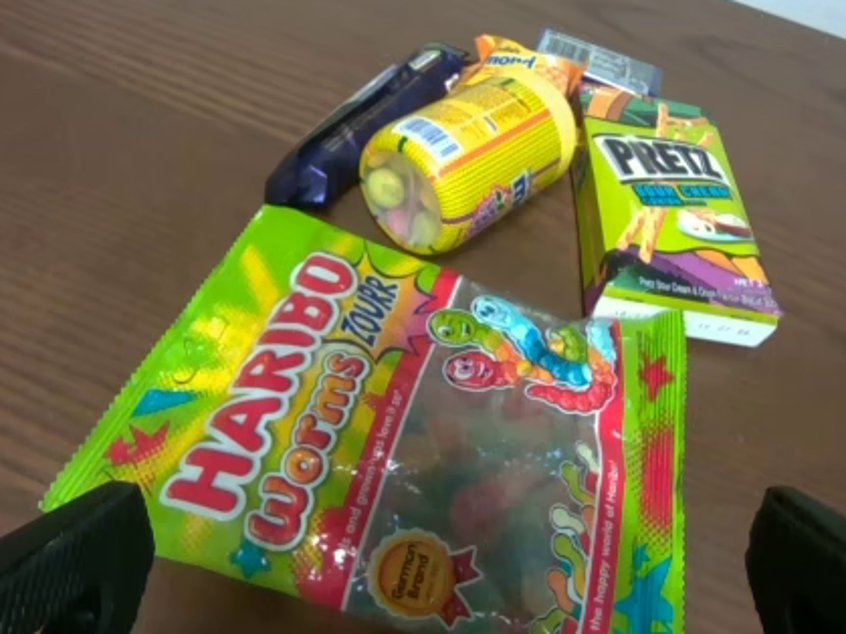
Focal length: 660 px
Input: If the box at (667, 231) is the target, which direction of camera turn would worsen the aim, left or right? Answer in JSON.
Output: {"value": "left"}
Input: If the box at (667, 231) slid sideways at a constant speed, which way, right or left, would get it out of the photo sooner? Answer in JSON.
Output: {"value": "right"}
